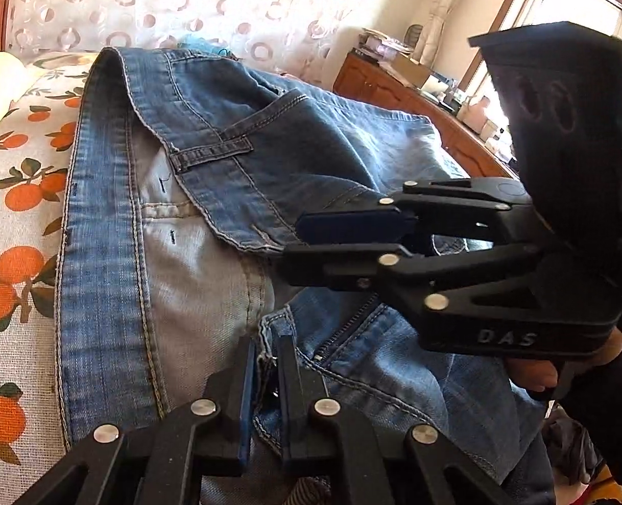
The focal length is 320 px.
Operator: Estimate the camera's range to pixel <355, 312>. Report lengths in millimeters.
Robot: ~151 millimeters
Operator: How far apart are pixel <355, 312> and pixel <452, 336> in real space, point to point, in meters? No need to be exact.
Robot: ~0.07 meters
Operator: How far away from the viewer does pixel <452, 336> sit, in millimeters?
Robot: ~85 millimeters
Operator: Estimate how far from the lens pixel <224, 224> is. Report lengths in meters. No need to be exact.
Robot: ~0.16 meters
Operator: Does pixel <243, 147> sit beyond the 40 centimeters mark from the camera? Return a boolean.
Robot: false
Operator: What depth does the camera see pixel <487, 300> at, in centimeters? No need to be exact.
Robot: ~9 centimeters
